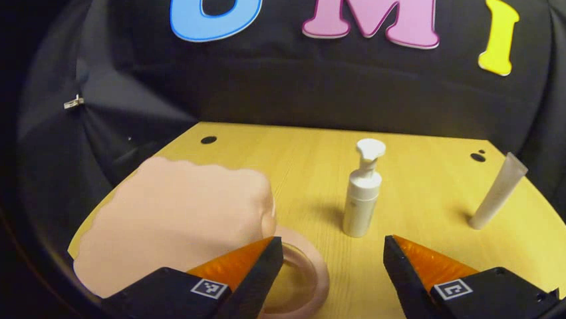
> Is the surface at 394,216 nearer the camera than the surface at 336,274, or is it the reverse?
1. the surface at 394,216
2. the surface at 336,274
2. the surface at 336,274
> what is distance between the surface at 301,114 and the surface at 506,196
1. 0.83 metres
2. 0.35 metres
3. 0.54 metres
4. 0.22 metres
3. 0.54 metres
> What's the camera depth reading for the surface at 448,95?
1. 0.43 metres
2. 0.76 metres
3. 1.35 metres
1. 0.43 metres
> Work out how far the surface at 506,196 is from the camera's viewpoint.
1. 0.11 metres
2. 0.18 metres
2. 0.18 metres
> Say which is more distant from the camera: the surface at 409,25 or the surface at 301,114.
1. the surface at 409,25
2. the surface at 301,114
2. the surface at 301,114
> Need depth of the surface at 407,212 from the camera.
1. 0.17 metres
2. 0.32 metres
2. 0.32 metres
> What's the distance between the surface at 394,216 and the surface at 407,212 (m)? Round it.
0.03 metres
